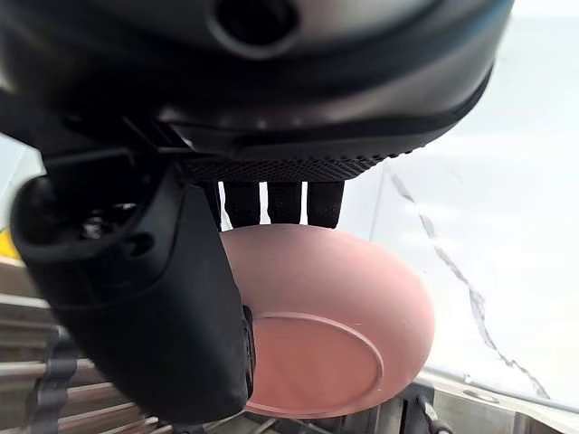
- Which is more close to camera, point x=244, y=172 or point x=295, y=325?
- Point x=244, y=172.
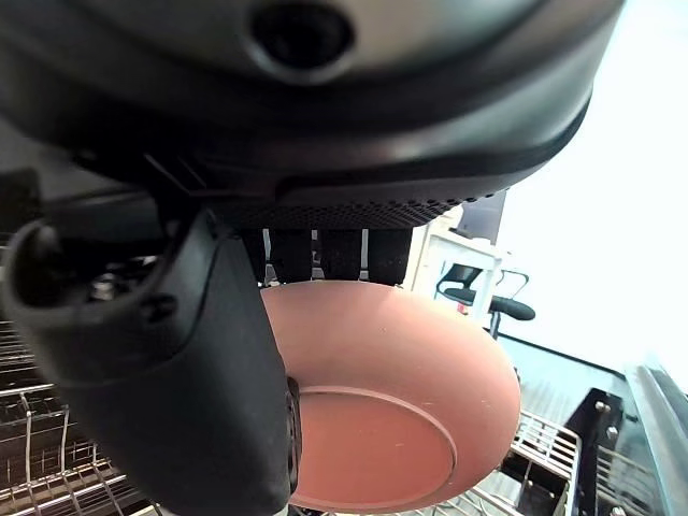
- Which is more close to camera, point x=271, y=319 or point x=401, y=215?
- Point x=401, y=215.
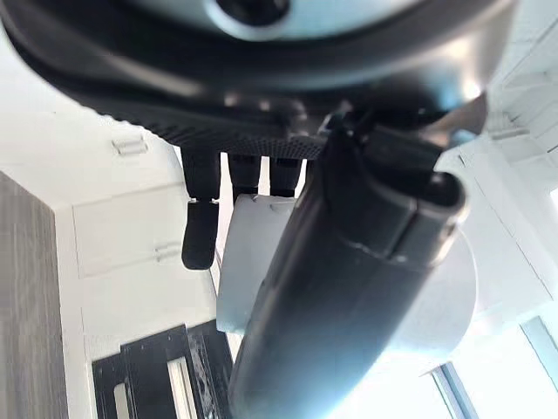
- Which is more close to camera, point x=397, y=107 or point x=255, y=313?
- Point x=397, y=107.
